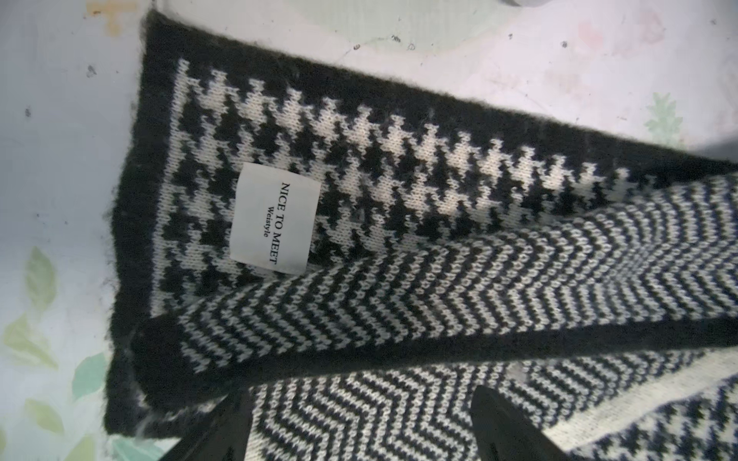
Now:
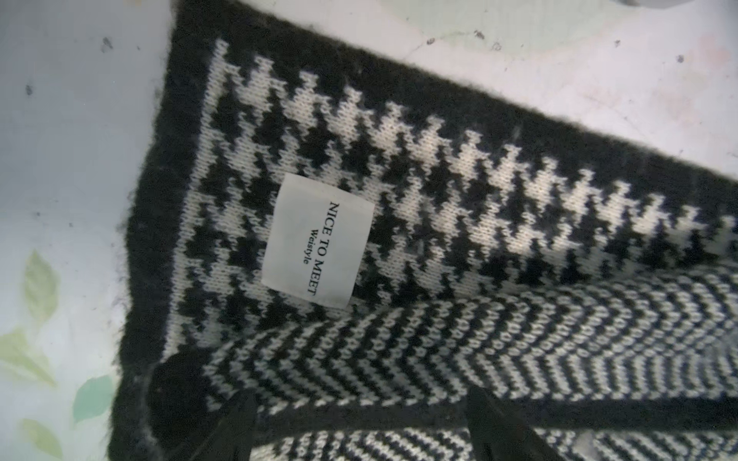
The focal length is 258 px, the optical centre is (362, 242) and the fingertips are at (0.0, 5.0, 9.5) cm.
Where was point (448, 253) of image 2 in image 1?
[387, 219]
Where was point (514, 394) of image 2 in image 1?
[450, 332]
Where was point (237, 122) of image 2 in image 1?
[200, 124]
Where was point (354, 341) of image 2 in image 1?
[303, 288]
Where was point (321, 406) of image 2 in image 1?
[283, 353]
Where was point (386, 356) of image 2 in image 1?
[331, 299]
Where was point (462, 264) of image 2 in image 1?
[401, 227]
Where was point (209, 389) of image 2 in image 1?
[183, 335]
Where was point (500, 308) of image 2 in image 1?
[424, 254]
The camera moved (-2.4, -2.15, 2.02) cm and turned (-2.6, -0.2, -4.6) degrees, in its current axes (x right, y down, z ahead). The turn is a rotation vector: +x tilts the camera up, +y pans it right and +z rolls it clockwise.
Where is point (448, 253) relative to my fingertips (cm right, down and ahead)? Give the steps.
In image 1: (387, 219)
Lens distortion: small
Without the rotation = (387, 219) rotated by (2.6, 0.2, 4.6) degrees = (390, 209)
Disparity in x = 390 - 448 = -58 px
Pixels from centre = 390 - 362 = 28 px
Depth = (focal length × move right - pixels from centre × move ahead) / disparity = (258 × (-2.4) - 28 × 2.02) / (-58) = (-619.2 - 56.56) / (-58) = -675.76 / (-58) = 11.7 cm
Right of the camera = (x - centre x) × depth / focal length = (448 - 362) × 11.7 / 258 = 3.9 cm
Down from the camera = (y - centre y) × depth / focal length = (253 - 242) × 11.7 / 258 = 0.5 cm
Offset = (right, down, depth) - fingertips = (3.9, 0.5, 11.7) - (0.0, 5.0, 9.5) = (3.9, -4.5, 2.2) cm
Between the fingers? no
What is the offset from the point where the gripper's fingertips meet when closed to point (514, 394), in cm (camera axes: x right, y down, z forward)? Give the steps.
In image 1: (450, 332)
Lens distortion: small
Without the rotation = (450, 332) rotated by (2.6, 0.2, 4.6) degrees = (443, 326)
Disparity in x = 443 - 514 = -71 px
Pixels from centre = 443 - 362 = 81 px
Depth = (focal length × move right - pixels from centre × move ahead) / disparity = (258 × (-2.4) - 81 × 2.02) / (-71) = (-619.2 - 163.62) / (-71) = -782.82 / (-71) = 11.0 cm
Right of the camera ≈ 6.5 cm
Down from the camera ≈ 6.0 cm
Offset = (right, down, depth) - fingertips = (6.5, 6.0, 11.0) - (0.0, 5.0, 9.5) = (6.5, 1.0, 1.5) cm
Between the fingers? no
